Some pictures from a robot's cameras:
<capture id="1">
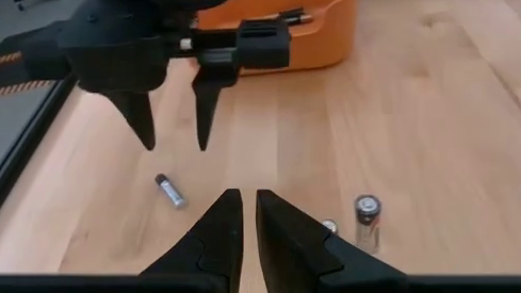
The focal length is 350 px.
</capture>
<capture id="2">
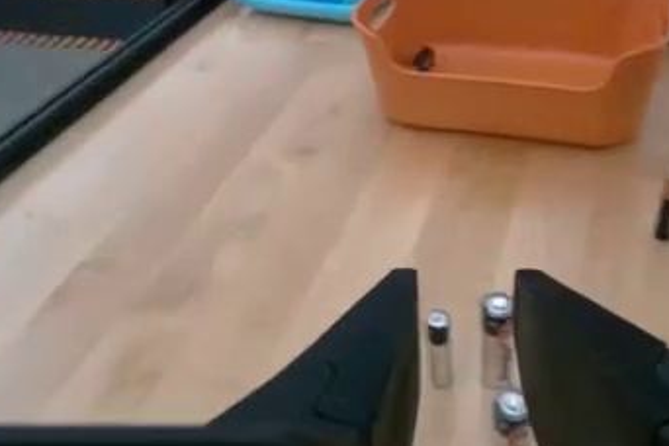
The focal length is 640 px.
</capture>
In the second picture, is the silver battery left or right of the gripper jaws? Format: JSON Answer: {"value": "right"}
